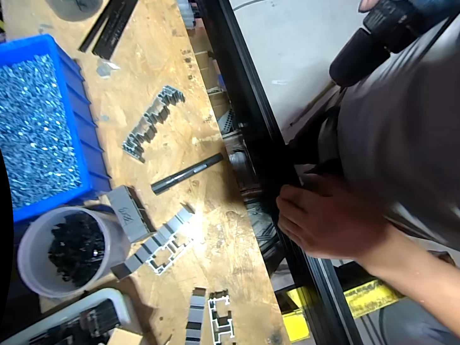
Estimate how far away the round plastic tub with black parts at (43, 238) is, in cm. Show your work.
Edge pixels: (17, 250), (129, 250)
Real size across the view ~ 17.0 cm
Size in pixels = 129 - 17 = 112 px
Focal length ~ 220 px
Depth = focal length * real size / size in pixels = 220 * 17.0 / 112 = 33.4 cm
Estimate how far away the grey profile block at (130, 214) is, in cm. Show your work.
Edge pixels: (117, 187), (144, 238)
Real size across the view ~ 9.9 cm
Size in pixels = sqrt((144 - 117)**2 + (238 - 187)**2) = 58 px
Depth = focal length * real size / size in pixels = 220 * 9.9 / 58 = 37.6 cm
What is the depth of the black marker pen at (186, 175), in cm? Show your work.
Edge pixels: (152, 190), (222, 155)
Real size across the view ~ 14.5 cm
Size in pixels = sqrt((222 - 152)**2 + (190 - 155)**2) = 78 px
Depth = focal length * real size / size in pixels = 220 * 14.5 / 78 = 40.9 cm
